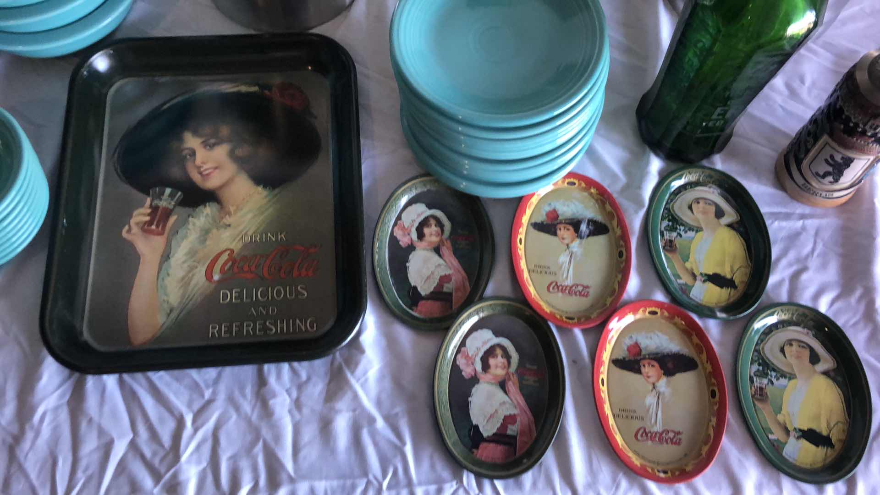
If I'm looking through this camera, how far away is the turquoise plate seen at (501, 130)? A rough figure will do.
23 inches.
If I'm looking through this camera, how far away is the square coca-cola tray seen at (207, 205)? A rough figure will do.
27 inches.
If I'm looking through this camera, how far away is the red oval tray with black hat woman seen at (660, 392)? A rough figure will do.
25 inches.
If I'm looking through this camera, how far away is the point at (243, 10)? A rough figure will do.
29 inches.
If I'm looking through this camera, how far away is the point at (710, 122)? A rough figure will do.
27 inches.
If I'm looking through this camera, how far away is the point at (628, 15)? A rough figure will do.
31 inches.
